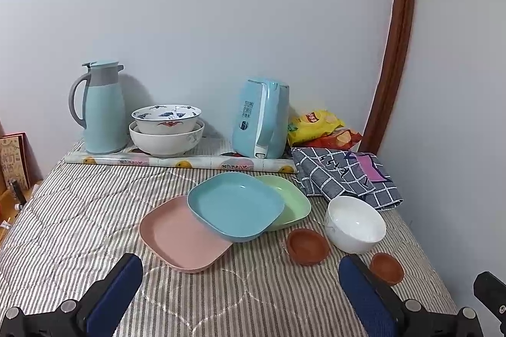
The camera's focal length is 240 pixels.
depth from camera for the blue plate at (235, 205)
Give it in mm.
396 mm
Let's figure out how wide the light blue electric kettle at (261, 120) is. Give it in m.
0.13 m
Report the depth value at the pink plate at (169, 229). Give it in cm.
37 cm
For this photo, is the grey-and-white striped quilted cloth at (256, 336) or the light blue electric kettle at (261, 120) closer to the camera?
the grey-and-white striped quilted cloth
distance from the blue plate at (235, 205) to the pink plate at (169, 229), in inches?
5 in
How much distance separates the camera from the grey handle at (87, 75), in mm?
426 mm
